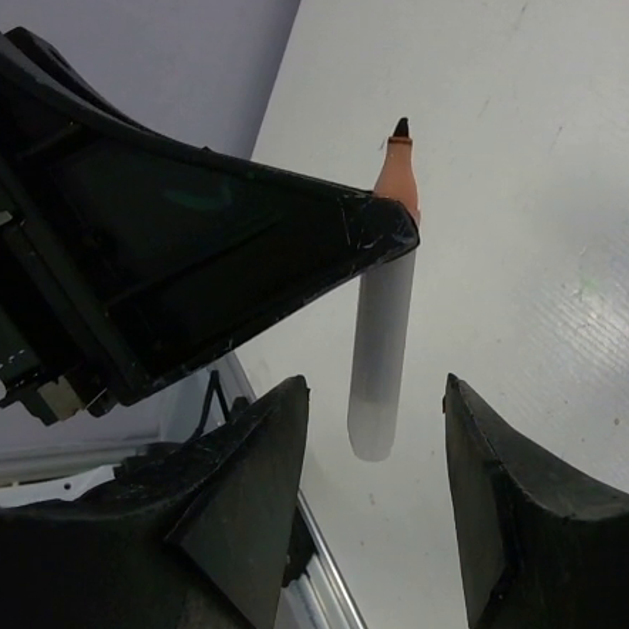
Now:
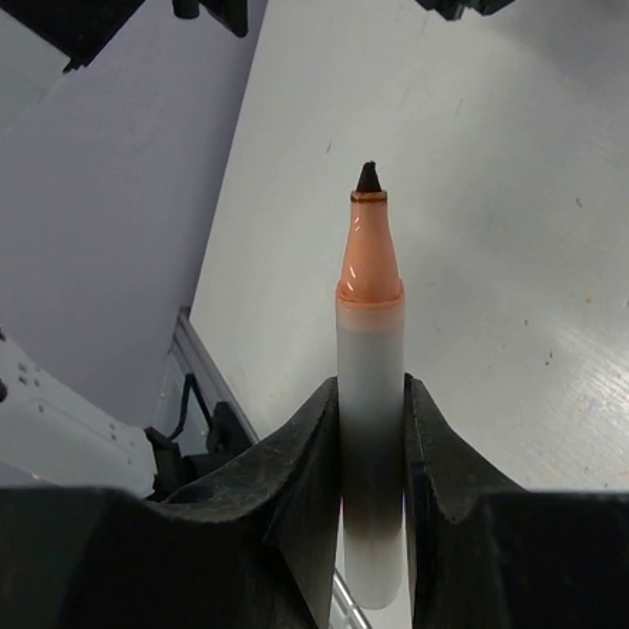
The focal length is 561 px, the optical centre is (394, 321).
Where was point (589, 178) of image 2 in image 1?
out of view
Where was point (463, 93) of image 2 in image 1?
[564, 119]
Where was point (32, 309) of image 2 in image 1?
hidden
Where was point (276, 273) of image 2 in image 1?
hidden
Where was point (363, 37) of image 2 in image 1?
[437, 17]
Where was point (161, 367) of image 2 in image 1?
hidden
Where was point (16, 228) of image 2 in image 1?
hidden
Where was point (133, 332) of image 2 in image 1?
hidden
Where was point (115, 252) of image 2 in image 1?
hidden
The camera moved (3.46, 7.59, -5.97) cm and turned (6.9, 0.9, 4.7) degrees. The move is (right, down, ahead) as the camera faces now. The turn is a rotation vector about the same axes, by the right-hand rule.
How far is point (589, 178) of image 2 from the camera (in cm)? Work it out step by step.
Same point in image 1: out of view, so can't triangulate
Depth by eye: about 31.1 cm
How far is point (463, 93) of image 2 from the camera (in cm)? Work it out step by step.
Same point in image 1: (564, 119)
Lens distortion: small
With the camera's turn undone = (564, 119) rotated by (-6.9, -0.9, -4.7) degrees = (535, 181)
Disparity in y = 181 - 93 = 88 px
Pixels from centre = 181 - 321 = -140 px
Depth = (focal length * move down - pixels from centre * move ahead) / disparity = (561 * 7.59 - (-140) * (-5.97)) / 88 = (4257.99 - 835.8) / 88 = 3422.19 / 88 = 38.9 cm
